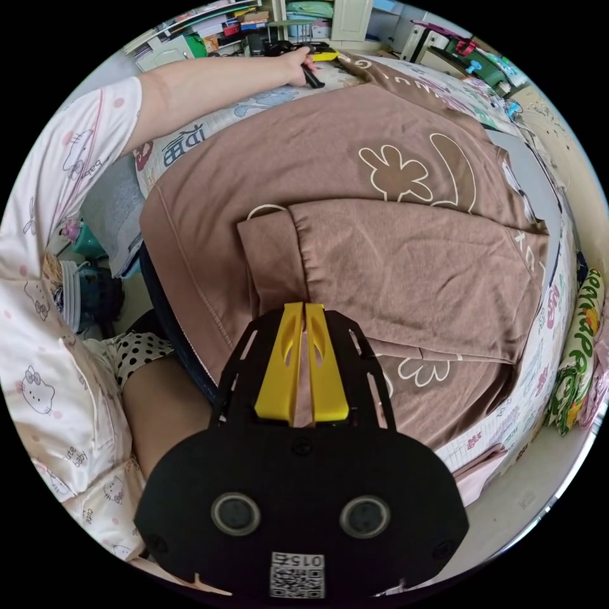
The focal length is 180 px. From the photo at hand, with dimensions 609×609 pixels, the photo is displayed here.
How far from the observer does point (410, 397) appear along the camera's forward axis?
23.9 centimetres

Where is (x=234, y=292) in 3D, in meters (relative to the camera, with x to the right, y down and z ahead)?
(-0.092, -0.020, 0.233)

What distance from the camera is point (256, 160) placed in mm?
221

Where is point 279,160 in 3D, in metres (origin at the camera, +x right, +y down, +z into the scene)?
(-0.034, -0.226, 0.220)

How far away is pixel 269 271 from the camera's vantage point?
223mm

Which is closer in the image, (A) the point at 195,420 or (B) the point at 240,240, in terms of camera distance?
(B) the point at 240,240

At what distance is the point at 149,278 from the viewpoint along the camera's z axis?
268mm

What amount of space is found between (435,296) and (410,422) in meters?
0.220

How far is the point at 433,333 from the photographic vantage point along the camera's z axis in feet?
0.750

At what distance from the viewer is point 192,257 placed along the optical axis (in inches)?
9.19

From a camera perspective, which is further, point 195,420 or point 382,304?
point 195,420

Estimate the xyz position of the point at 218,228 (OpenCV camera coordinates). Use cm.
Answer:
(-12.0, -11.4, 22.7)

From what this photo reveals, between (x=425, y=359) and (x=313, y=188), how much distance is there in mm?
305

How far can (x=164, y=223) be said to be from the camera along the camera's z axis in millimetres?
235

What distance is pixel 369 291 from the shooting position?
0.750 ft

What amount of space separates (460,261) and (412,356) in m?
0.175

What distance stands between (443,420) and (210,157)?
2.151 feet

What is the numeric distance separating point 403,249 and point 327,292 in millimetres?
127

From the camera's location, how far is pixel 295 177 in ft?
0.727

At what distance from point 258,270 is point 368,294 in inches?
5.82
